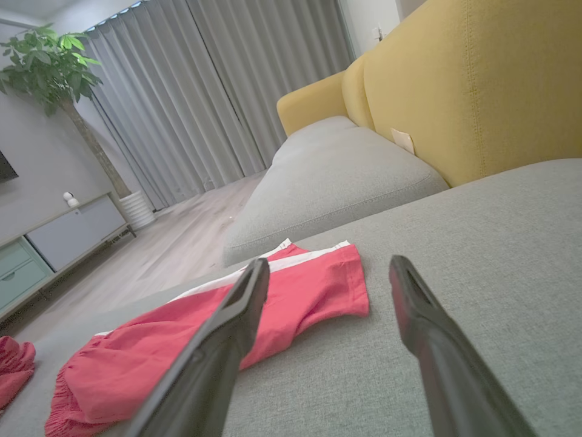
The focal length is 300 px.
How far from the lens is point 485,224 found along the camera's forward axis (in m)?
0.303

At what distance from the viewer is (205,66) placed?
3.627 meters

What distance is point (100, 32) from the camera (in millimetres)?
3587

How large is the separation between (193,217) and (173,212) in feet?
2.804

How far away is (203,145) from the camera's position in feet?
12.898

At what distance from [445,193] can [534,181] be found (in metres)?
0.112

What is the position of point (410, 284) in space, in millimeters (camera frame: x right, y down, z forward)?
(38, 21, 90)

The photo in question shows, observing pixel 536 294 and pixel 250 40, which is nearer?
pixel 536 294

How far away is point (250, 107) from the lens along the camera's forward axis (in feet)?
12.296

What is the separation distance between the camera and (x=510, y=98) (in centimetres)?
48.0

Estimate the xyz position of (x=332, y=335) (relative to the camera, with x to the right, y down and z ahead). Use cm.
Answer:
(3.5, 9.9, 24.2)

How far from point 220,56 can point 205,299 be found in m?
3.817

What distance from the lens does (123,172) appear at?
152.19 inches

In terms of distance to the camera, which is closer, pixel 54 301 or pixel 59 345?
pixel 59 345

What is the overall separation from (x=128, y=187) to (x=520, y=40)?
4.100m

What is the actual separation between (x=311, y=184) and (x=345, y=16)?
3.171 m

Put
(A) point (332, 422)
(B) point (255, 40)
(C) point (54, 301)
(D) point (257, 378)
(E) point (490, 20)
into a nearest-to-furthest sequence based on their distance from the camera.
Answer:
(A) point (332, 422), (D) point (257, 378), (E) point (490, 20), (C) point (54, 301), (B) point (255, 40)

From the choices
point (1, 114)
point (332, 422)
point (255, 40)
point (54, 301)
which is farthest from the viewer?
point (255, 40)

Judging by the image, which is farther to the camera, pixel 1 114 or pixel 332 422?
pixel 1 114

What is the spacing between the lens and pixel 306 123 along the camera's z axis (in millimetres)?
2905

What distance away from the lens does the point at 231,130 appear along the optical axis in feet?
12.617

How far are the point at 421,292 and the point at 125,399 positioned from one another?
0.260m

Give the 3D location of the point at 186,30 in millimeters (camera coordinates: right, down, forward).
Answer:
(-1132, -2047, 3524)
